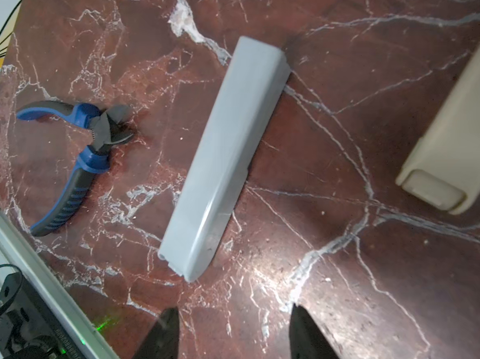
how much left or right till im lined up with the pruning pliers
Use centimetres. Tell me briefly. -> 12.6 cm left.
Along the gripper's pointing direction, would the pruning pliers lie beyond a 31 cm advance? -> Nope.
